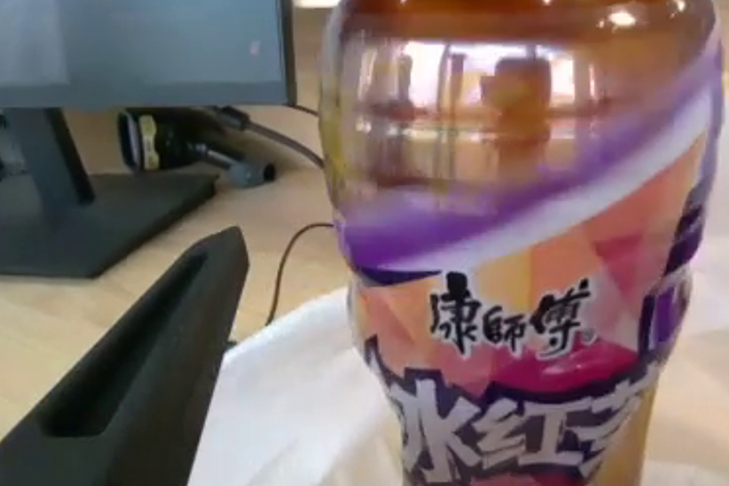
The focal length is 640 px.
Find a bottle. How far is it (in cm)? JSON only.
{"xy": [522, 98], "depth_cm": 7.8}
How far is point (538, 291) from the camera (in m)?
0.087
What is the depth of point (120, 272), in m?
0.444
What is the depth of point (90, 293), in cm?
41.8
